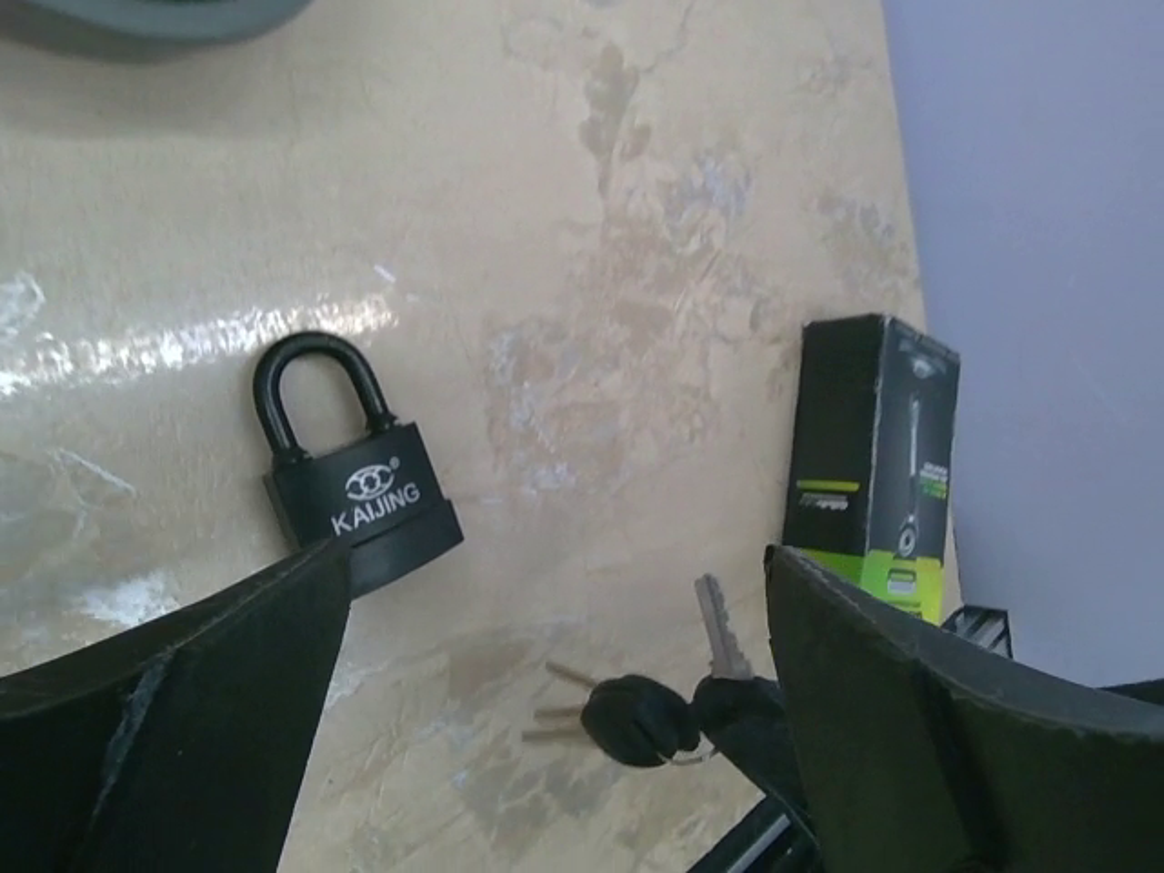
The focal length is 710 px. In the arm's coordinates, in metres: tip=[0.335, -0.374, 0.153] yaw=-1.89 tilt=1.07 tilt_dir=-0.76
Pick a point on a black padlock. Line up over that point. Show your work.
Black padlock: at (370, 495)
Spot straight below the gripper: (359, 535)
Error right in the picture: about 0.003 m
Error up in the picture: about 0.013 m
Picture right, in the arm's axes = (cos(yaw), sin(yaw)) = (cos(-1.89), sin(-1.89)) = (-0.314, -0.949)
Picture up, in the arm's axes = (-sin(yaw), cos(yaw)) = (0.949, -0.314)
Move = error right * picture right + error up * picture up = 0.003 * (-0.314, -0.949) + 0.013 * (0.949, -0.314) = (0.011, -0.007) m
Goal = tip + move = (0.335, -0.374) + (0.011, -0.007) = (0.346, -0.381) m
Length of the move = sqrt(0.011^2 + (-0.007)^2) = 0.013 m
Lined up before moving (within 0.02 m)? 0.013 < 0.02, so yes
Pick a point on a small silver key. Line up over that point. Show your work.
Small silver key: at (730, 664)
Spot straight below the gripper: (359, 535)
Error right in the picture: about 0.056 m
Error up in the picture: about -0.030 m
Picture right, in the arm's axes = (cos(yaw), sin(yaw)) = (cos(-1.89), sin(-1.89)) = (-0.314, -0.949)
Picture up, in the arm's axes = (-sin(yaw), cos(yaw)) = (0.949, -0.314)
Move = error right * picture right + error up * picture up = 0.056 * (-0.314, -0.949) + (-0.030) * (0.949, -0.314) = (-0.046, -0.044) m
Goal = tip + move = (0.335, -0.374) + (-0.046, -0.044) = (0.289, -0.418) m
Length of the move = sqrt((-0.046)^2 + (-0.044)^2) = 0.064 m
Lined up before moving (within 0.02 m)? 0.064 >= 0.02, so no
